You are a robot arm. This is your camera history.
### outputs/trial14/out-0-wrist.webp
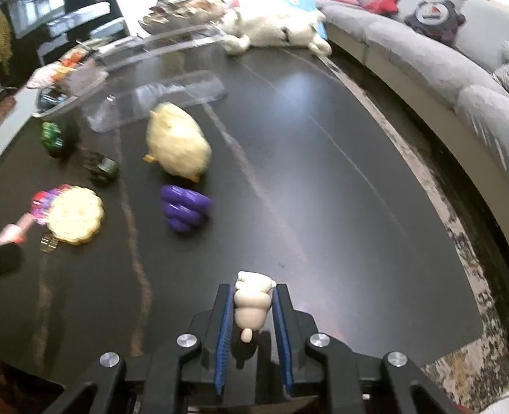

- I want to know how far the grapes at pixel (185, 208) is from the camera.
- 18.5 cm
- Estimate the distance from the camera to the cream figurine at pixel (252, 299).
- 11.4 cm
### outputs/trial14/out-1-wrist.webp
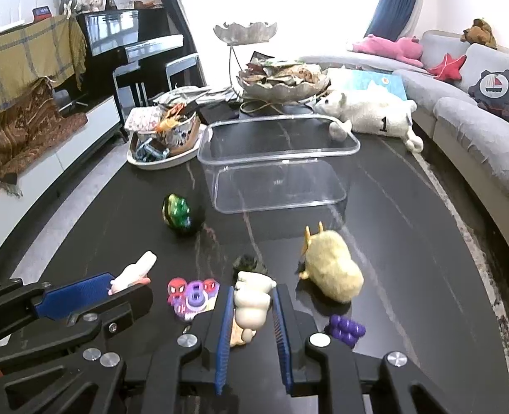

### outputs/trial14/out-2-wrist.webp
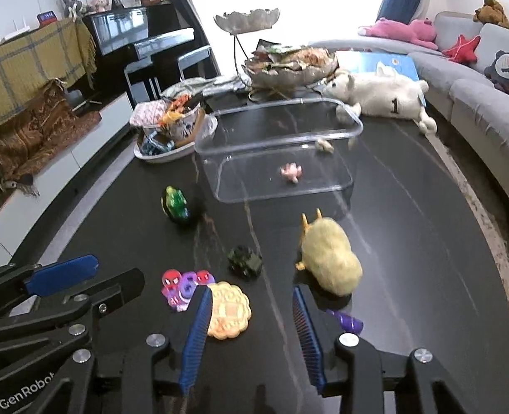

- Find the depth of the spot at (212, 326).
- 22.3 cm
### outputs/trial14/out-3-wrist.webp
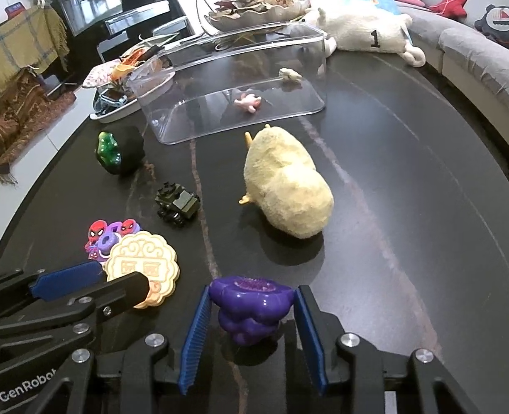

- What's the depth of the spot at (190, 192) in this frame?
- 22.9 cm
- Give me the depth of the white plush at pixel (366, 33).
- 40.2 cm
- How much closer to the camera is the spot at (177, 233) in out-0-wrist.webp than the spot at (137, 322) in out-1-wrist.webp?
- 5.2 cm
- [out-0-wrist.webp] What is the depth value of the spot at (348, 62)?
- 139.1 cm
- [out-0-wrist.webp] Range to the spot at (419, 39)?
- 73.6 cm
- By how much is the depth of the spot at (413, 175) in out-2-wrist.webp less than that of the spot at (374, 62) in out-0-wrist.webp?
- 66.7 cm
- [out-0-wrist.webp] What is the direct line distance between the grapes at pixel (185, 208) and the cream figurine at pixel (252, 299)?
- 9.7 cm
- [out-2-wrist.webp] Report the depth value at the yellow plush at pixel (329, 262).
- 22.4 cm
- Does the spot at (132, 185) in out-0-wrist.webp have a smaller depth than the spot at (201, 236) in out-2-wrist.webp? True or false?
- True
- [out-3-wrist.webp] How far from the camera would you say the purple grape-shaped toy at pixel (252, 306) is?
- 9.9 cm
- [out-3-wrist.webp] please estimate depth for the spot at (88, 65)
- 133.9 cm
